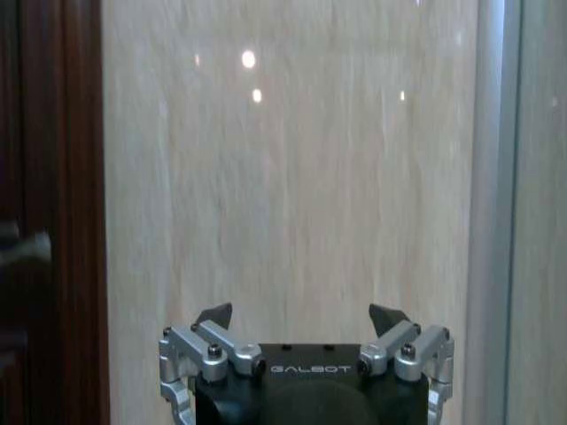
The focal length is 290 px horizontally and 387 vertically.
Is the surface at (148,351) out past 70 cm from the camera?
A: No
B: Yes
A
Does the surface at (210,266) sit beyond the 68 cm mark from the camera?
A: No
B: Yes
A
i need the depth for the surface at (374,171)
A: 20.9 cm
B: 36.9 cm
B
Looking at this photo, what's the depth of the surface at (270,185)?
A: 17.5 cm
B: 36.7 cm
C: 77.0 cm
B
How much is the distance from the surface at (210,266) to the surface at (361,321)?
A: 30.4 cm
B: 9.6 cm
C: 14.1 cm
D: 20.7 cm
D
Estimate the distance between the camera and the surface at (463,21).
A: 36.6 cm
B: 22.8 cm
A
